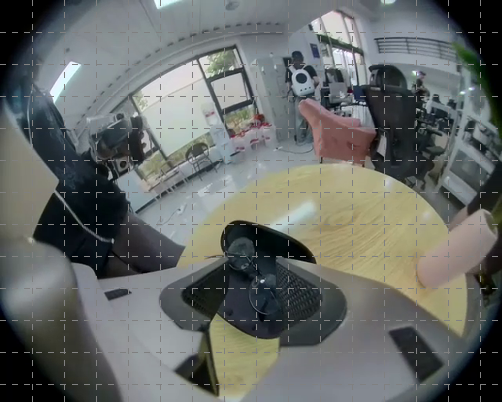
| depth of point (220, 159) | 2.61 m |
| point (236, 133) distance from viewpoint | 2.67 m |
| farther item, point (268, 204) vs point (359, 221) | point (268, 204) |
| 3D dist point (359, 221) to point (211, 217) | 0.34 m |
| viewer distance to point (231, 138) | 2.46 m |
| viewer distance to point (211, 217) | 0.31 m |
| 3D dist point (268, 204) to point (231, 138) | 2.65 m |
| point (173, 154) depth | 2.44 m |
